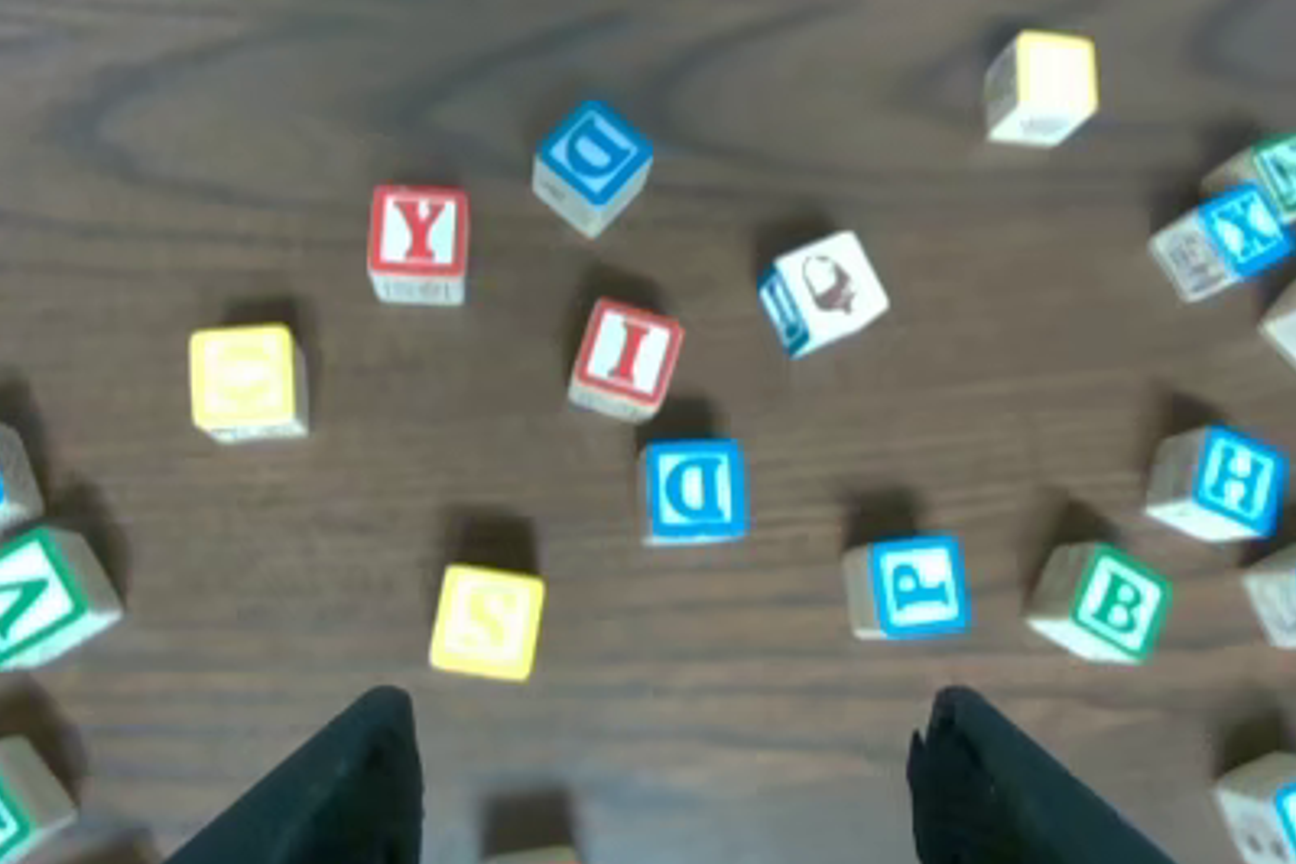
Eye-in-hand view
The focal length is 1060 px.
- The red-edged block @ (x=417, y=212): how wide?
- 1.2 inches
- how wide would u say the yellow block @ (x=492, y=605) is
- 1.2 inches
